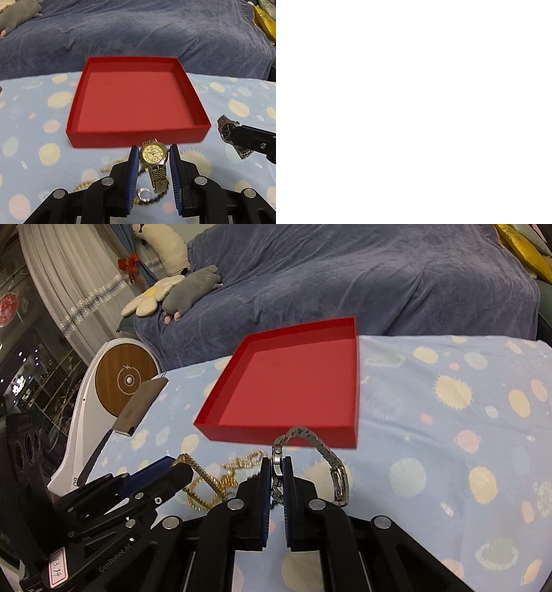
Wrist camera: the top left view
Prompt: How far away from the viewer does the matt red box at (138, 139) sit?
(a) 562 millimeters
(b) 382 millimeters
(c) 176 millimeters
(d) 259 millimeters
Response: d

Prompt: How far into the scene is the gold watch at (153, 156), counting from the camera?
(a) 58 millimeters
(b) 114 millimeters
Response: b

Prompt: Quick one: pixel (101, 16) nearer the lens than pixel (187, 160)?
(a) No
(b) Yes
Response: a

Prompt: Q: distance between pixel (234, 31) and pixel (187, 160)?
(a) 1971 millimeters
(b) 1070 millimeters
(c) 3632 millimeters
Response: b

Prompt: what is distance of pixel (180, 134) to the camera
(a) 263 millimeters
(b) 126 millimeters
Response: a

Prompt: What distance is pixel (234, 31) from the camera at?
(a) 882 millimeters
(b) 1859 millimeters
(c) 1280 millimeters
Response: a

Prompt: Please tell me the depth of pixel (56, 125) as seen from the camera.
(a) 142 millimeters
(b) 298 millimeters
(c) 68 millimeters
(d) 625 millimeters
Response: b

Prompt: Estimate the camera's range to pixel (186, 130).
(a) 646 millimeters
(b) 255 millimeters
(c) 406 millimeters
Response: b

